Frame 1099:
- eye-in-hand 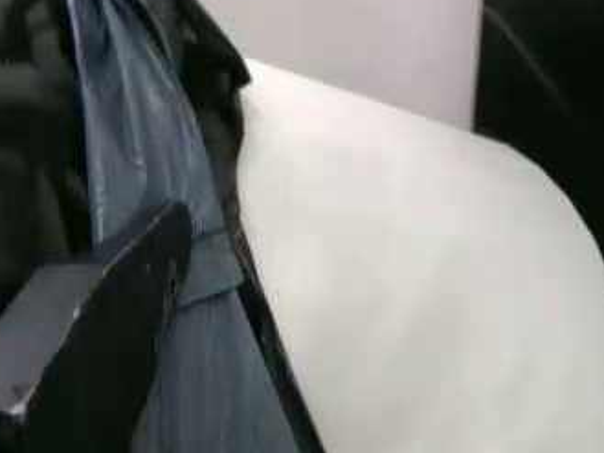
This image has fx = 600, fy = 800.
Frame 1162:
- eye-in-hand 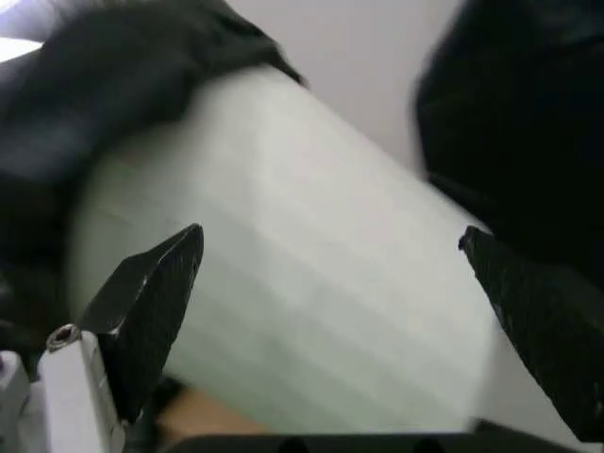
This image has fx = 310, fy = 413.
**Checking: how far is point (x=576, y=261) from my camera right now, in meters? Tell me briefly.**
Somewhere near 0.315 m.

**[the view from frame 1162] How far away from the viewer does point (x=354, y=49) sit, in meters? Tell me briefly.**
It's 0.426 m away.

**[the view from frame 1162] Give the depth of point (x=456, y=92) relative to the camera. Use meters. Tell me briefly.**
0.329 m, roughly.

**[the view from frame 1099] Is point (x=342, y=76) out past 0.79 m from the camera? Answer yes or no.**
No

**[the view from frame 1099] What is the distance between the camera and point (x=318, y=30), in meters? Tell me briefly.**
Approximately 0.568 m.

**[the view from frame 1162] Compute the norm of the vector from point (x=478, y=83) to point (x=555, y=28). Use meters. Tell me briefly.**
About 0.065 m.

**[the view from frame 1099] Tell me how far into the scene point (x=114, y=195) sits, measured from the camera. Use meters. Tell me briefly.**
Point (x=114, y=195) sits about 0.130 m away.

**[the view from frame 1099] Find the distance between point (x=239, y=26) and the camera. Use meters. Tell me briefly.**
Roughly 0.678 m from the viewpoint.

